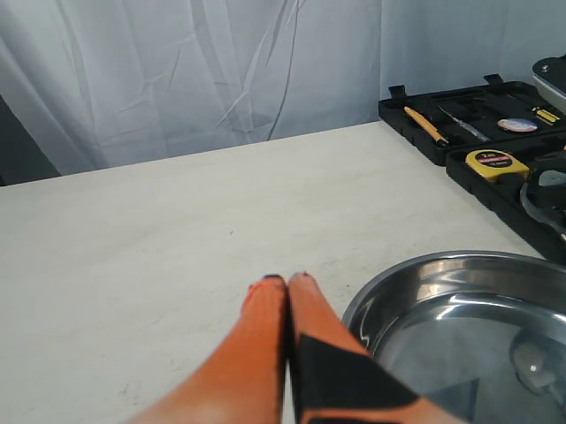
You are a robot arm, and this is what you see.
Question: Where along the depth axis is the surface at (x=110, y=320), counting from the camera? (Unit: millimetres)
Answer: Roughly 400 mm.

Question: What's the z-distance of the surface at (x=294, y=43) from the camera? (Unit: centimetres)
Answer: It's roughly 74.6 cm from the lens.

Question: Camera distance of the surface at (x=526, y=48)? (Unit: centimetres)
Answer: About 82.4 cm from the camera.

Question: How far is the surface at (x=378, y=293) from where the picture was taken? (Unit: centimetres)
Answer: Maybe 33.8 cm.

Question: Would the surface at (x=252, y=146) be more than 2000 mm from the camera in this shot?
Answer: no

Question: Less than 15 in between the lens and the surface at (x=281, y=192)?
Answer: no

